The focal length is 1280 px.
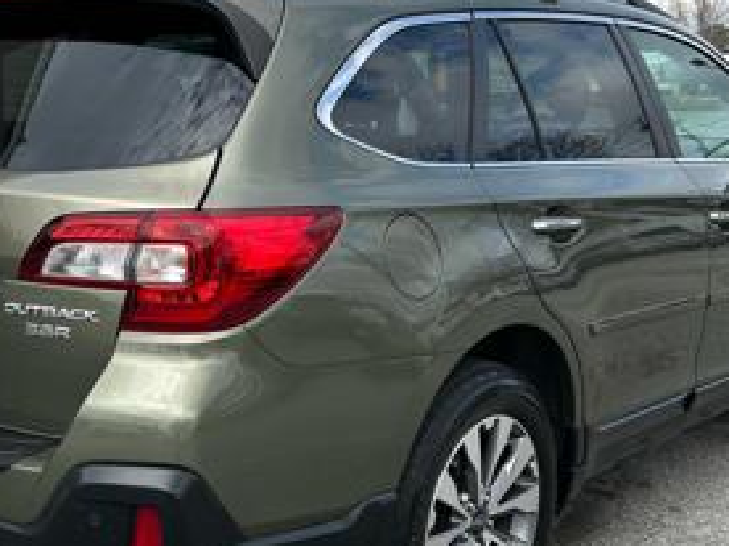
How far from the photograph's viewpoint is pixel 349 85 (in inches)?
115

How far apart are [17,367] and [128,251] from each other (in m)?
0.37

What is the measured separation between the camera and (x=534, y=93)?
3.54m

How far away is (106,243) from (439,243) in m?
0.81

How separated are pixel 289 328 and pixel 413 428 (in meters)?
0.46

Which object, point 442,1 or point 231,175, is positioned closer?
point 231,175

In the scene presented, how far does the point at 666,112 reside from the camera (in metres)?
4.17

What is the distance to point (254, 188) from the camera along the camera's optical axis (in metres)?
2.60

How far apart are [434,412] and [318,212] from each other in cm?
61

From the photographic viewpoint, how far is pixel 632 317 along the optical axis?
3741 mm

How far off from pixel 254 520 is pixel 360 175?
78cm

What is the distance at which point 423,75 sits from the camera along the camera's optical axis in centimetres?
318

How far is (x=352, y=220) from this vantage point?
275 centimetres

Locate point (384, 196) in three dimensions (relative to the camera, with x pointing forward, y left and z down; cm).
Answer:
(285, -4, -17)

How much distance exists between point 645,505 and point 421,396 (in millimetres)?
1883

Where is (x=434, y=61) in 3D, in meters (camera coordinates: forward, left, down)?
(3.22, -0.17, -0.53)

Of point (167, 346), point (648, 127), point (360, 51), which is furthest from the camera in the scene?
point (648, 127)

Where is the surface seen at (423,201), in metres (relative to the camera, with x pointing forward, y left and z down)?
(2.94, -0.13, -0.16)

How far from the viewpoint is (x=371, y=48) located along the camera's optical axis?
9.87 ft

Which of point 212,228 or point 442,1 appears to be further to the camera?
point 442,1

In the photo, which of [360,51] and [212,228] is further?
[360,51]

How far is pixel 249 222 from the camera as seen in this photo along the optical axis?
2560 millimetres

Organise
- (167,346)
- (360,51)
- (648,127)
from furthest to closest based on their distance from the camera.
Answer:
1. (648,127)
2. (360,51)
3. (167,346)
